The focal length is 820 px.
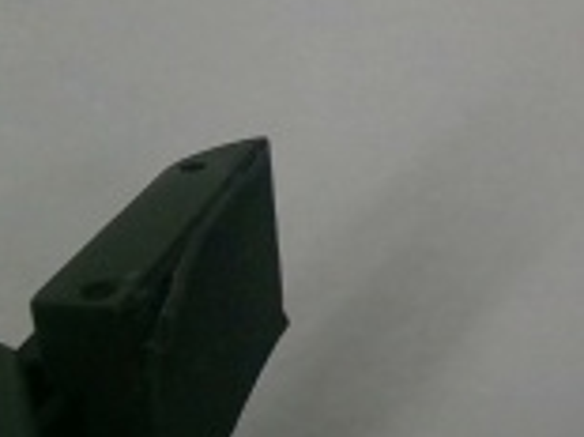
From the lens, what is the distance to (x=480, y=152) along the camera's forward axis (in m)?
0.17

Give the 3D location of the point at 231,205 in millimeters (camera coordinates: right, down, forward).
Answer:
(-6, -1, 89)

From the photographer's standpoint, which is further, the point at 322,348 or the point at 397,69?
the point at 397,69

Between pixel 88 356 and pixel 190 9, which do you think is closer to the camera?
pixel 88 356

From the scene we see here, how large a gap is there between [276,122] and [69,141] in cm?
3.7

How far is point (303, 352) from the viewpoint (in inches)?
5.88

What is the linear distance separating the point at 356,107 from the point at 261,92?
1.9cm

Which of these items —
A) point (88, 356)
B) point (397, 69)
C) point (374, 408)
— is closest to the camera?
point (88, 356)

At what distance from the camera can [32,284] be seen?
152mm

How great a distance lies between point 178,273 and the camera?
7.7 centimetres

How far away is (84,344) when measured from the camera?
2.88 inches

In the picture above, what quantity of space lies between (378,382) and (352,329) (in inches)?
0.42

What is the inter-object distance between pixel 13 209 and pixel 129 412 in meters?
0.09

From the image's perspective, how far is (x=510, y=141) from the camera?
0.17 m

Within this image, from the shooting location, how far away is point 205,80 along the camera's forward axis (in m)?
0.17

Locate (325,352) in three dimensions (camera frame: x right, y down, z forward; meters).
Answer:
(0.007, 0.024, 0.149)

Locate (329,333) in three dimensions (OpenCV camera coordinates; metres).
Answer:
(0.007, 0.021, 0.151)

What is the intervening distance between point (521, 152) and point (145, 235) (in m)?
0.10

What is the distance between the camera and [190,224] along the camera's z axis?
0.08 meters

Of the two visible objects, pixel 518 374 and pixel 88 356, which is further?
pixel 518 374

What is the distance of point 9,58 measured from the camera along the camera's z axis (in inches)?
6.57

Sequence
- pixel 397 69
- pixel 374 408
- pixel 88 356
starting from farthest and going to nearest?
pixel 397 69
pixel 374 408
pixel 88 356

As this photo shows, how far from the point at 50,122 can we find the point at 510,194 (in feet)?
0.29
